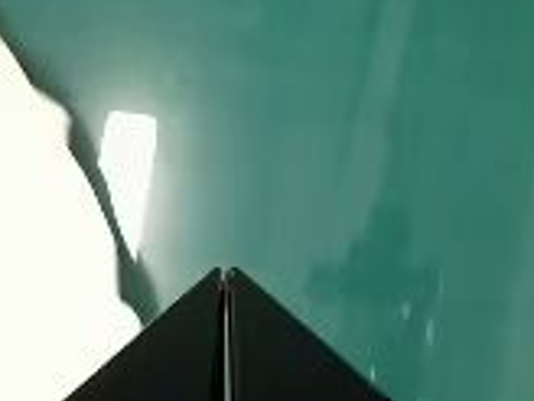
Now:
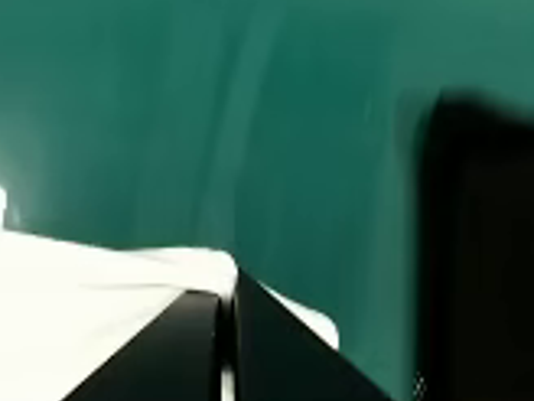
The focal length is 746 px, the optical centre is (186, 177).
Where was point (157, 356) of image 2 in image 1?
on the gripper
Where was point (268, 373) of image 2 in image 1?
on the gripper
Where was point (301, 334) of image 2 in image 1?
on the gripper
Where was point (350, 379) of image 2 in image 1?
on the gripper
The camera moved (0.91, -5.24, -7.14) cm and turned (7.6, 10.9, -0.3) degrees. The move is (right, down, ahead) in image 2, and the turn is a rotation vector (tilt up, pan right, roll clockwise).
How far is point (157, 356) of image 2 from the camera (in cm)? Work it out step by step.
In image 1: it moves with the camera, so can't triangulate
Depth: about 12.1 cm
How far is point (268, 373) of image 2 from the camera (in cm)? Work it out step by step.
In image 1: it moves with the camera, so can't triangulate
Depth: about 11.8 cm
